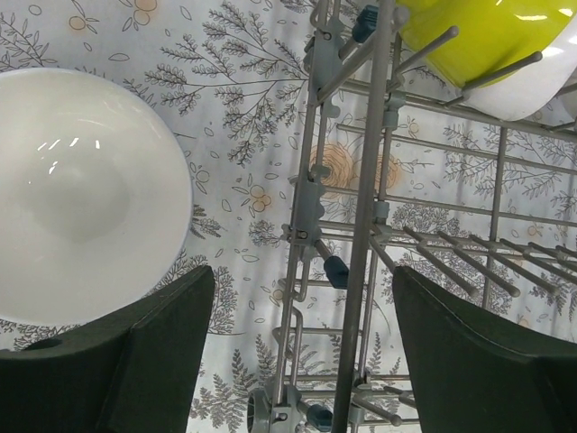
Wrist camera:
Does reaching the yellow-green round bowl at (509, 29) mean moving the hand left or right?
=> Right
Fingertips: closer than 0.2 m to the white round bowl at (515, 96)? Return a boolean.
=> True
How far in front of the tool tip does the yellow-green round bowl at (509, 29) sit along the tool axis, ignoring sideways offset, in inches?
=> 4.0 in
